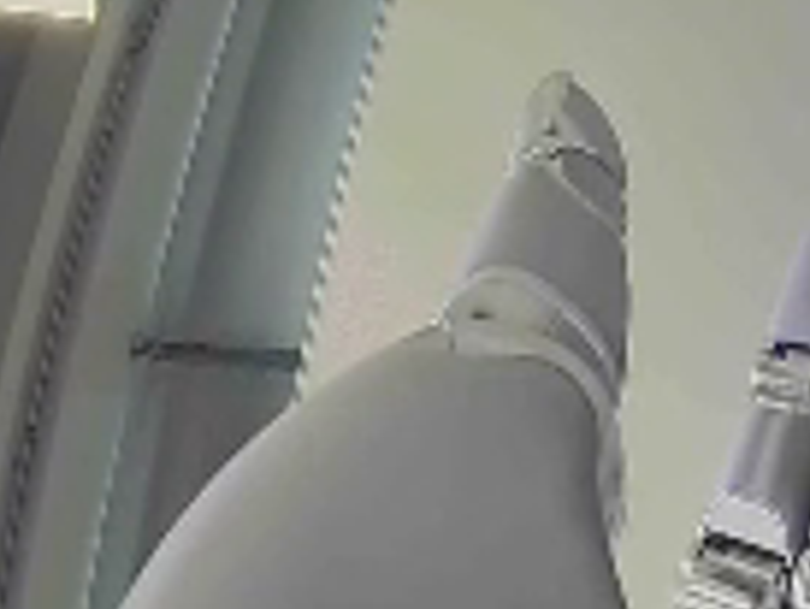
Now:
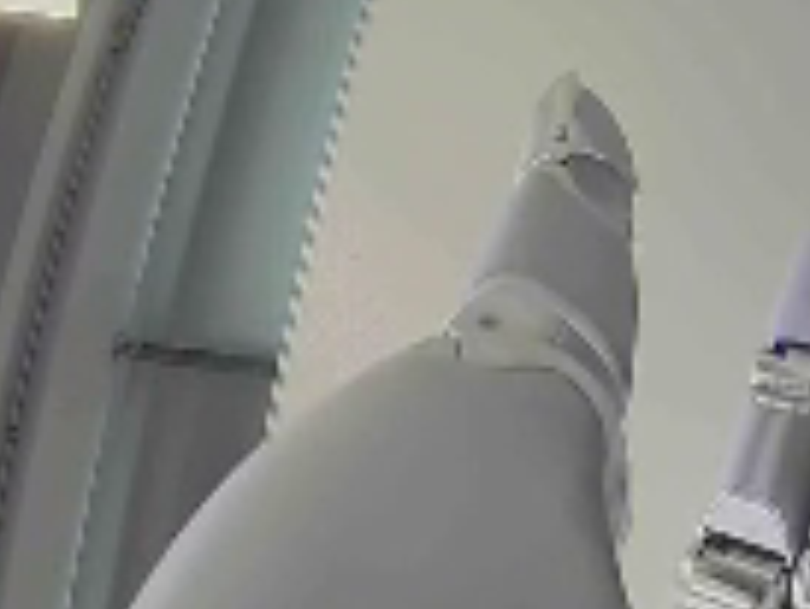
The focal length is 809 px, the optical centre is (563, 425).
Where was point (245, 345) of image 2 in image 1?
[265, 344]
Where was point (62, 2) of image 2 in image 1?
[78, 3]
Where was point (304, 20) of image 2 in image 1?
[322, 21]
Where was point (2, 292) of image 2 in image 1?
[21, 294]
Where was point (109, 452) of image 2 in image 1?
[127, 453]
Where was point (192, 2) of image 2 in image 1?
[209, 3]
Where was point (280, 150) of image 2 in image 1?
[299, 151]
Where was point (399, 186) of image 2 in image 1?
[419, 187]
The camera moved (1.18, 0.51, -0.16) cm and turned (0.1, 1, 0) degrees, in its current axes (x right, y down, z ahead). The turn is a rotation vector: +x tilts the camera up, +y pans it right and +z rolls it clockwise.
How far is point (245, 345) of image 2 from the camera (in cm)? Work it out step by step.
Match in image 1: (265, 344)
Lens distortion: too large to triangulate
Depth ≈ 157.3 cm
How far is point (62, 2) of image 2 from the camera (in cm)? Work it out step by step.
Match in image 1: (78, 3)
Lens distortion: too large to triangulate
Depth ≈ 146.0 cm
